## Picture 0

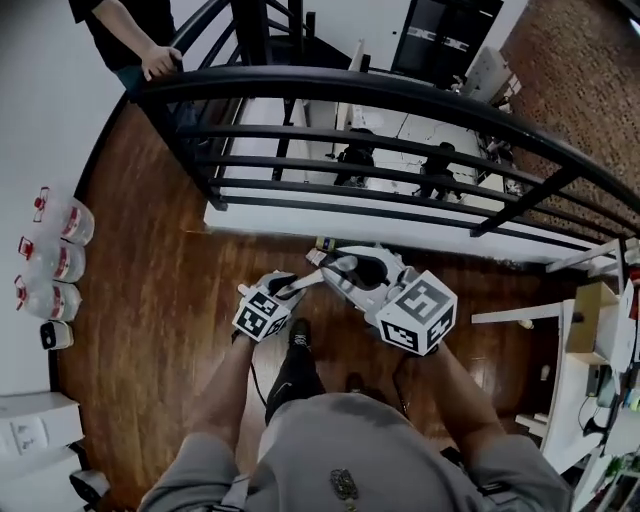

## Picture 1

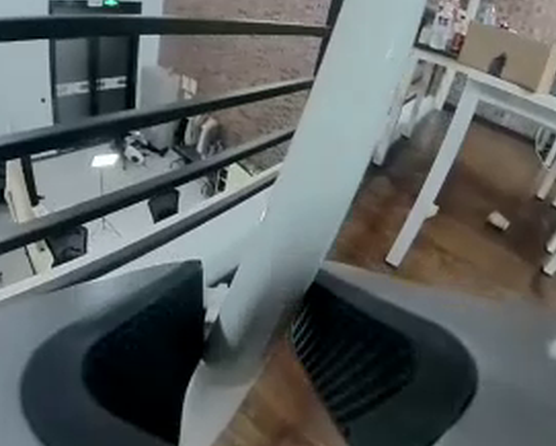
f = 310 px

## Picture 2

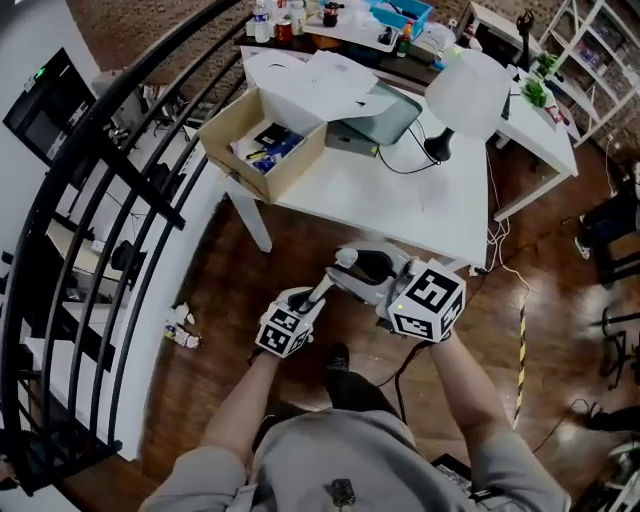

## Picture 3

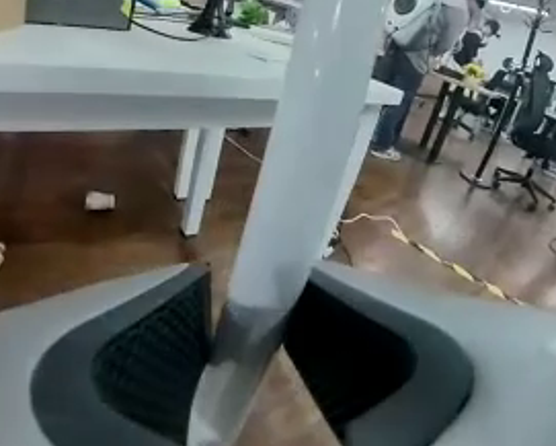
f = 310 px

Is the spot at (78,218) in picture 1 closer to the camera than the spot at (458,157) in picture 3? Yes
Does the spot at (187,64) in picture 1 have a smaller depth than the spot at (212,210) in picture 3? No
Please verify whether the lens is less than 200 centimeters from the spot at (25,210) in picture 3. Yes
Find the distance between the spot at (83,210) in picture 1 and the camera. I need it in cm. Around 53.2 centimeters
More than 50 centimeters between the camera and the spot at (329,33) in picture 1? Yes
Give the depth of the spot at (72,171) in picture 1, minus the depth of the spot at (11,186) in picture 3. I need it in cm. 429.9 centimeters
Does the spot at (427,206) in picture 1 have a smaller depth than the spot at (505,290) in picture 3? Yes
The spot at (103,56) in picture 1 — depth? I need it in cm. Around 487.4 centimeters
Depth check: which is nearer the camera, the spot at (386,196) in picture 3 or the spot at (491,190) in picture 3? The spot at (386,196) in picture 3
